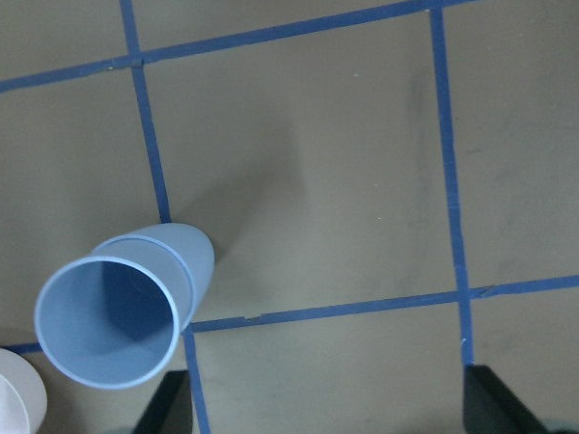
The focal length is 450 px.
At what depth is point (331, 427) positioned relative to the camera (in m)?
0.412

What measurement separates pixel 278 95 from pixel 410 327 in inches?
8.92

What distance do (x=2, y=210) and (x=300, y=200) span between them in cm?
26.8

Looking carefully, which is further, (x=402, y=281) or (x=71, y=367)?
(x=402, y=281)

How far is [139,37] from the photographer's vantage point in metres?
0.366

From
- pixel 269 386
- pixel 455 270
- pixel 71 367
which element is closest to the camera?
pixel 71 367

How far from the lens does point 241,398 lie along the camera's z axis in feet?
1.360

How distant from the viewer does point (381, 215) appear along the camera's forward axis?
37.4 cm

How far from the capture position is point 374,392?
1.320ft

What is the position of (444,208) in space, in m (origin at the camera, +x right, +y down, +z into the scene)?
(0.127, -0.007, 0.369)

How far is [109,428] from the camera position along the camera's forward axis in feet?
1.411

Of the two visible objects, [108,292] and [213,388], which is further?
[213,388]

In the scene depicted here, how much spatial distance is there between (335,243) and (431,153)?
0.108m

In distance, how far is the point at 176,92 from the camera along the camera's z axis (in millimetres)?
371

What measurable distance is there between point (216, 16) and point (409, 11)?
151 millimetres

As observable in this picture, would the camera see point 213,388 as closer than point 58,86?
No

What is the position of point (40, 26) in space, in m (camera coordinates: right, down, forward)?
(-0.207, -0.158, 0.371)

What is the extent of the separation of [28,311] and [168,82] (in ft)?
0.818

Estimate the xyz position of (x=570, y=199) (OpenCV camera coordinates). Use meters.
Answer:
(0.226, -0.014, 0.359)

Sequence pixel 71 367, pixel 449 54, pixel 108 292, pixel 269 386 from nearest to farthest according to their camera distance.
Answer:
pixel 71 367 → pixel 108 292 → pixel 449 54 → pixel 269 386

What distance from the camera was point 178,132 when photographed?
0.376 m

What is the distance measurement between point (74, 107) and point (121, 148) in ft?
0.168

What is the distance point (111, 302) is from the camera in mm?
323
